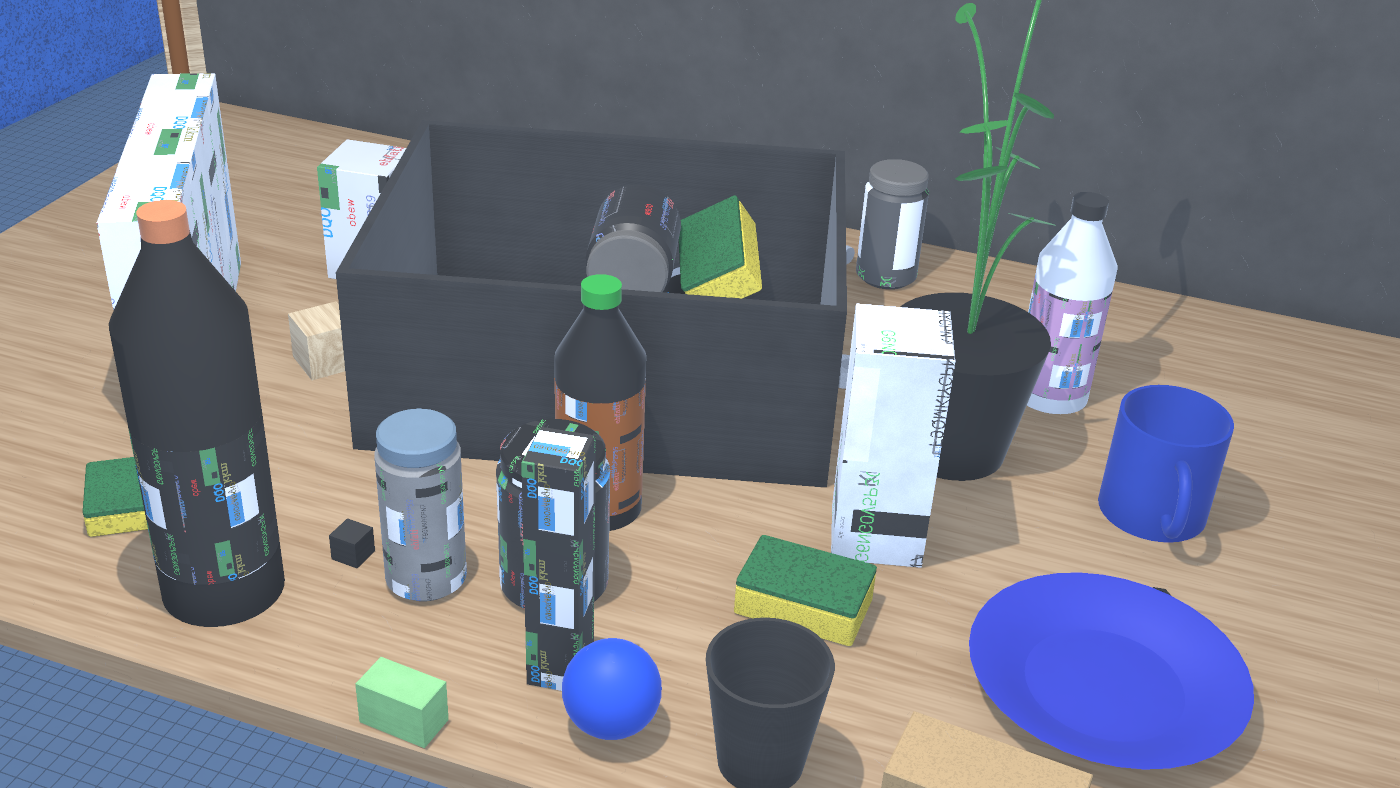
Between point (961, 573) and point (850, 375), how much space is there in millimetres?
186

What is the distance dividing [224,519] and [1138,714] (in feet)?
2.124

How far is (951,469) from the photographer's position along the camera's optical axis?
127.5 cm

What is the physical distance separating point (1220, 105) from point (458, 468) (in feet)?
2.757

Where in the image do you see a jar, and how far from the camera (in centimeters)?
(892,224), 150.7 centimeters

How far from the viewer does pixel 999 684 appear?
105.9 cm

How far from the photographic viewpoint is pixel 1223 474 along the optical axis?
1.309 meters

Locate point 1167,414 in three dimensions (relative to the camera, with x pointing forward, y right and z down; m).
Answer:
(1.259, 0.388, 0.017)

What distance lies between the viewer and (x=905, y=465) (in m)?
1.133

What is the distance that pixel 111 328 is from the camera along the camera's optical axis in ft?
3.221

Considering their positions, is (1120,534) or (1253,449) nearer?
(1120,534)

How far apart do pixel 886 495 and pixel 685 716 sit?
23.5 centimetres

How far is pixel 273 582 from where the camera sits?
1109 mm

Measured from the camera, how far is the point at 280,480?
1.241 metres

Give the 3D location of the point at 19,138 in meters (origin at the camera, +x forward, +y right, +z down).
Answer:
(3.865, -1.732, -0.650)

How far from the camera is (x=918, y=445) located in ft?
3.680

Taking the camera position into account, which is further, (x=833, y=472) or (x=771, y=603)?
(x=833, y=472)

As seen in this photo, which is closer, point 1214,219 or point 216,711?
point 216,711
